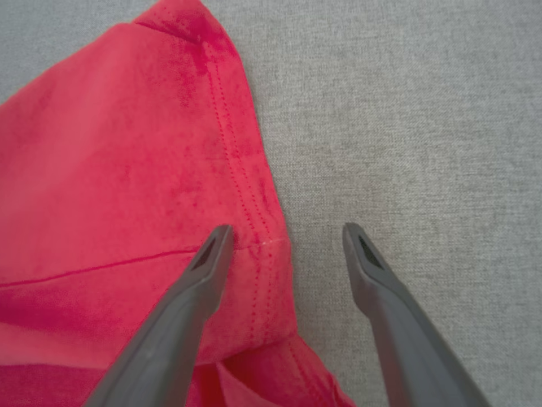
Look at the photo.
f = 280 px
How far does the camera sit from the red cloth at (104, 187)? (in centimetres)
Approx. 12.2 centimetres
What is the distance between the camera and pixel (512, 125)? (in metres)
Approx. 0.109 metres
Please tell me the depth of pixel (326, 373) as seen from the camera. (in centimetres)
Approx. 10.8 centimetres
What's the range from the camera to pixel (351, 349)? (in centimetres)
Approx. 10.9 centimetres
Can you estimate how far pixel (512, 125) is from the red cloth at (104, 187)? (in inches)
Approx. 7.0 inches
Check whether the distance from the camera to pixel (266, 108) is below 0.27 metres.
Yes
